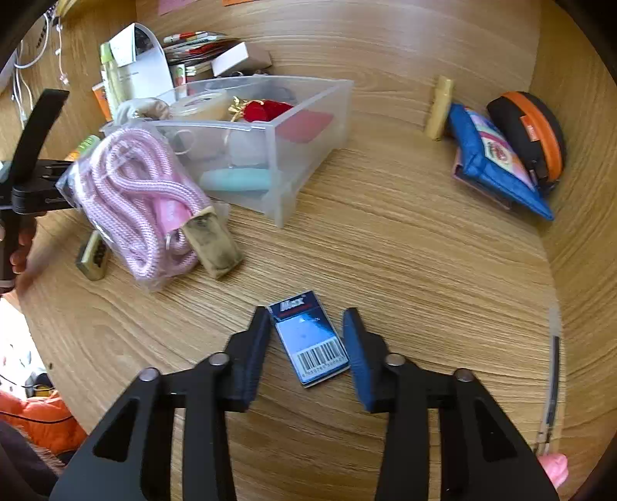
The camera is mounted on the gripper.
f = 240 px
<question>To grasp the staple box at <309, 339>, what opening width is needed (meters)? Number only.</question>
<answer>0.028</answer>
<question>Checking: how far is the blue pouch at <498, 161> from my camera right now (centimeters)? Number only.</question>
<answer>15.9</answer>
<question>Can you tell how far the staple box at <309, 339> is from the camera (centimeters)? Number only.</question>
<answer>11.7</answer>
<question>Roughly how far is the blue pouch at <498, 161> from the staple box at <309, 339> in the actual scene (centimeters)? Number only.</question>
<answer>23.1</answer>
